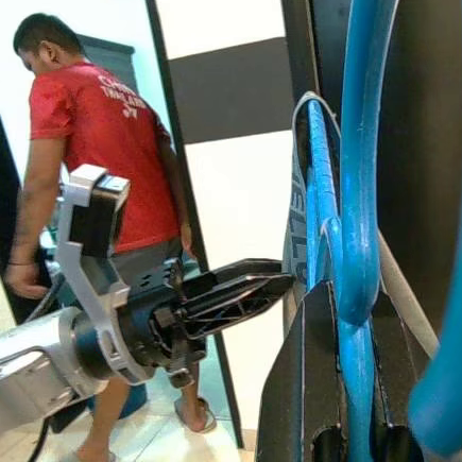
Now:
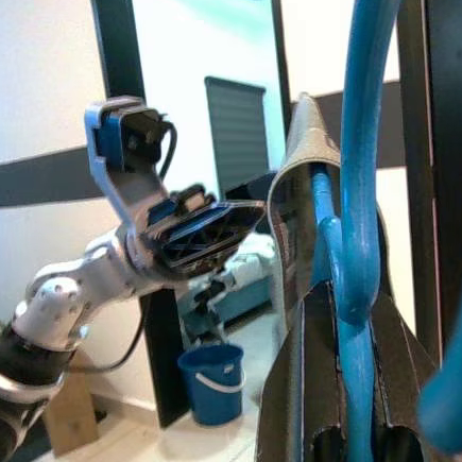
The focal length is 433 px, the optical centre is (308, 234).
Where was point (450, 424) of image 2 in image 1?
on the gripper
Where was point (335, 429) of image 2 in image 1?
on the gripper
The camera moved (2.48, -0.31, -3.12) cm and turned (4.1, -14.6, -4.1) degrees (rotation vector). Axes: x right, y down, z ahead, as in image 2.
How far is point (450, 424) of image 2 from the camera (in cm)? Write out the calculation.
In image 1: it moves with the camera, so can't triangulate
Estimated depth ≈ 5.7 cm
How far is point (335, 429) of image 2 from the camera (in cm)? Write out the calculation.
In image 1: it moves with the camera, so can't triangulate
Estimated depth ≈ 6.2 cm
